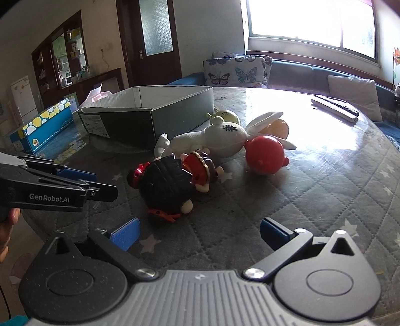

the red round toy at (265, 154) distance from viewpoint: 20.3 cm
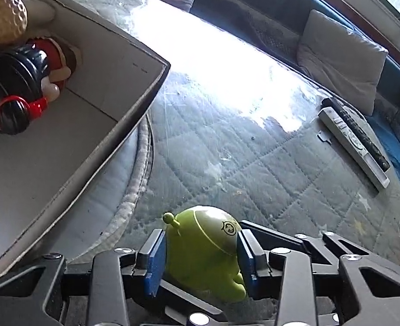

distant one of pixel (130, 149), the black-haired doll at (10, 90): Pixel (130, 149)
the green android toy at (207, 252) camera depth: 16.2 cm
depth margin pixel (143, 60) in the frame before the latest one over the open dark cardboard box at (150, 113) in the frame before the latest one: 199.4 cm
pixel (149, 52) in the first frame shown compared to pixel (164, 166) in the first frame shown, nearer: Pixel (164, 166) in the first frame shown
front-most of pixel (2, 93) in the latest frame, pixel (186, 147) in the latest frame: Pixel (2, 93) in the latest frame
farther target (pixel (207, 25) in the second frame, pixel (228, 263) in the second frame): Pixel (207, 25) in the second frame
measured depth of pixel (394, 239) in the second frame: 37.5 cm
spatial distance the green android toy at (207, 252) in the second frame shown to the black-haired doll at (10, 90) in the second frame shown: 14.2 cm
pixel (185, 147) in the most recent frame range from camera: 28.0 cm
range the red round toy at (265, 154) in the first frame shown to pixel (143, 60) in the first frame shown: 276.9 cm
